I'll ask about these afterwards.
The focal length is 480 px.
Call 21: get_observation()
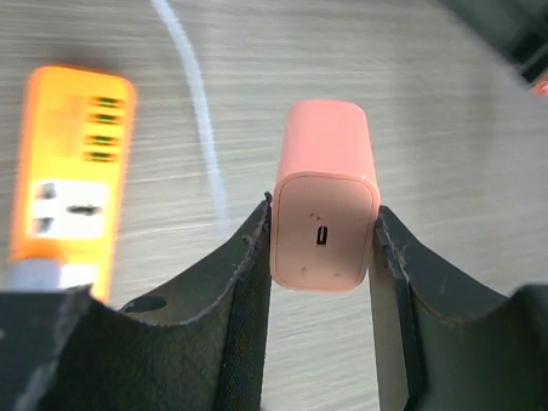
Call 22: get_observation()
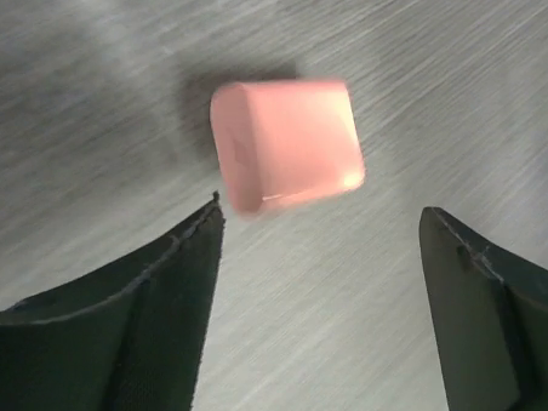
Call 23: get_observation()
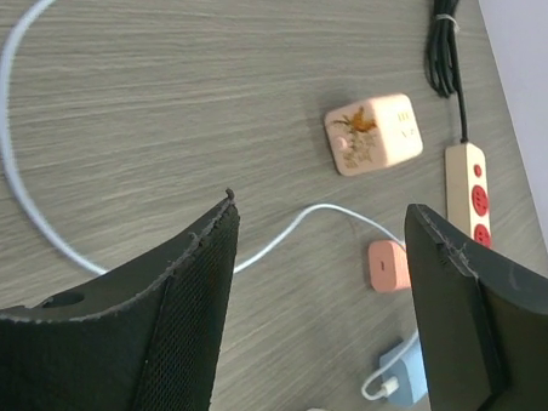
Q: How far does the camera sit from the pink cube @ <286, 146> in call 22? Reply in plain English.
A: 155 millimeters from the camera.
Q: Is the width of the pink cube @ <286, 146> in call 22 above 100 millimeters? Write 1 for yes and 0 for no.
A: 0
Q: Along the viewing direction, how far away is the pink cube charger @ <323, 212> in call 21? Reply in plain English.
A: It's 125 millimeters away.
